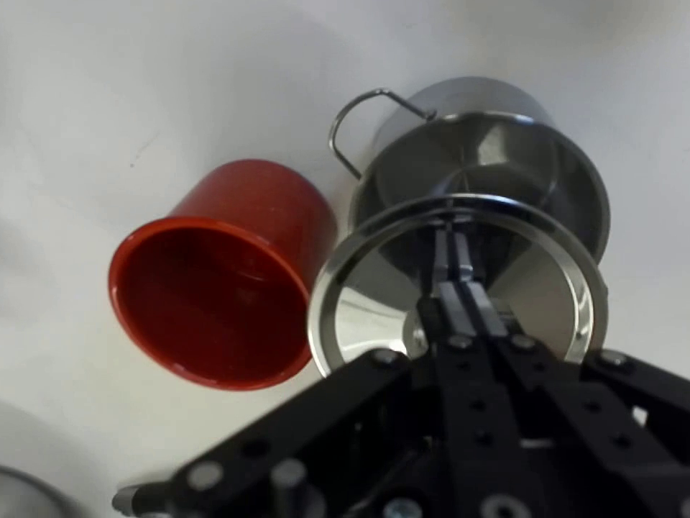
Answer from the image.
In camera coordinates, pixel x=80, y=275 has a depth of 33.9 cm.
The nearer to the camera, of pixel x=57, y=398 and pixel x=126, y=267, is pixel x=126, y=267.
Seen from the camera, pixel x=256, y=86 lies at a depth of 25.4 cm.
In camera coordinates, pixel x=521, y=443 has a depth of 8.8 cm.
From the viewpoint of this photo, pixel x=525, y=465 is 8.2 cm away.
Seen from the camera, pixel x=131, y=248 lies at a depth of 21.7 cm.
